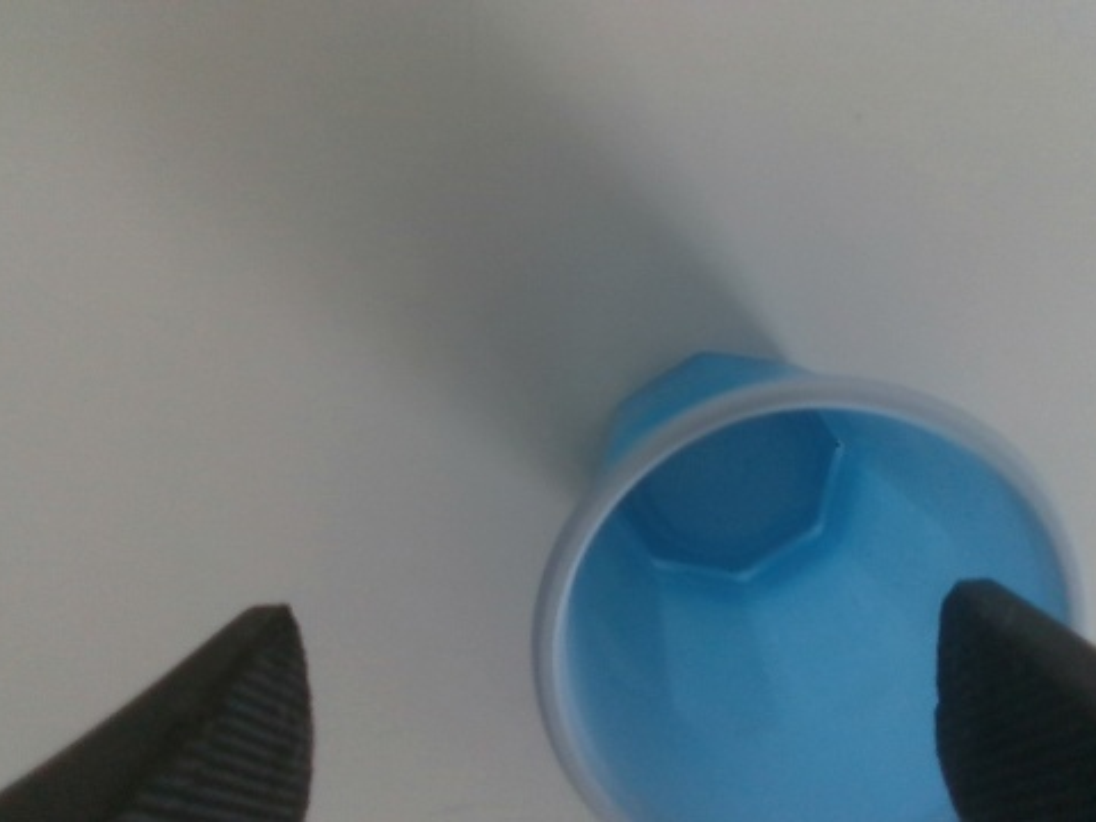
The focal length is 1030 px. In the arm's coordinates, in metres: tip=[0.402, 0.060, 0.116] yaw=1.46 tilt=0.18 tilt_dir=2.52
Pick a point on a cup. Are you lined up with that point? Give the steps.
Cup: pixel (807, 494)
Spot straight below the gripper: (576, 469)
Error right in the picture ≈ 0.047 m
Error up in the picture ≈ -0.008 m
Picture right, in the arm's axes = (cos(yaw), sin(yaw)) = (cos(1.46), sin(1.46)) = (0.111, 0.994)
Picture up, in the arm's axes = (-sin(yaw), cos(yaw)) = (-0.994, 0.111)
Move = error right × picture right + error up × picture up = 0.047 × (0.111, 0.994) + (-0.008) × (-0.994, 0.111) = (0.013, 0.046) m
Goal = tip + move = (0.402, 0.060) + (0.013, 0.046) = (0.415, 0.106) m
Length of the move = √(0.013² + 0.046²) = 0.048 m
Lined up (within 0.02 m)? 0.048 ≥ 0.02, so no
